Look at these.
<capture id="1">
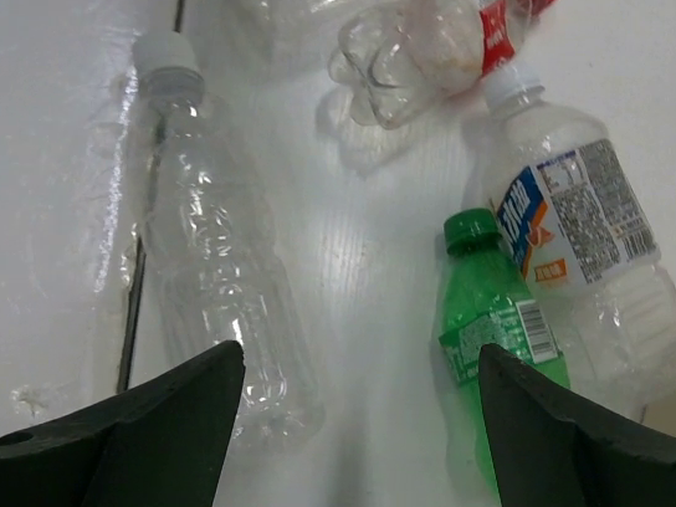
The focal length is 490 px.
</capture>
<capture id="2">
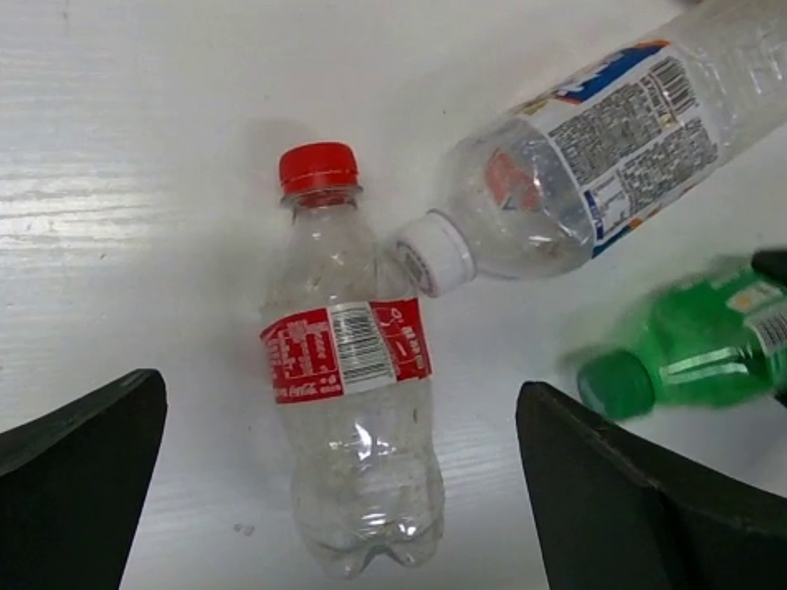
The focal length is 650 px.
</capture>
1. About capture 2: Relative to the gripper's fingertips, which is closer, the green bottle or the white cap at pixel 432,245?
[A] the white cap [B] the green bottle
A
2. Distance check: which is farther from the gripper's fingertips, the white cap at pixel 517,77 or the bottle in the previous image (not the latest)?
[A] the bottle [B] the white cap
B
